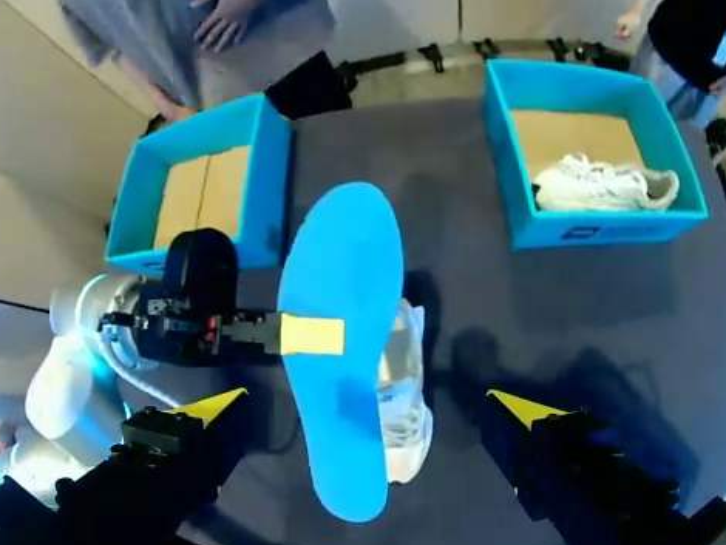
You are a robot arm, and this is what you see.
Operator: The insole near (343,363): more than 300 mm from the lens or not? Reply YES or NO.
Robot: NO
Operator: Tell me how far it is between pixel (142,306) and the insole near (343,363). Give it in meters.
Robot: approx 0.176 m
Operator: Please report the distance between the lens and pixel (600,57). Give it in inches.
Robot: Roughly 52.5 in.
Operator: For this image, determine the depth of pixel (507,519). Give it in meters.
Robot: 0.396 m or so.
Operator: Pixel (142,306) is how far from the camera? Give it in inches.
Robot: 8.9 in, roughly.
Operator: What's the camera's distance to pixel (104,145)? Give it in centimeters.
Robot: Estimated at 145.9 cm.
